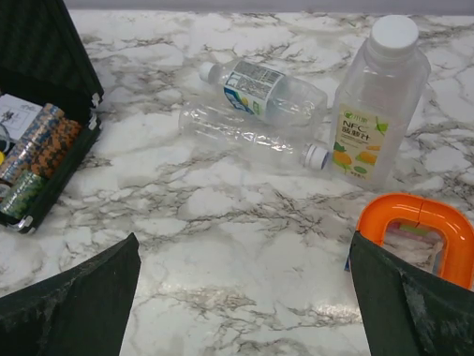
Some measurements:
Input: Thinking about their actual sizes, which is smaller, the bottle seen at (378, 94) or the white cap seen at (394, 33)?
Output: white cap
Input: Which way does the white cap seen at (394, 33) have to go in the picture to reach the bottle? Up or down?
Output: down
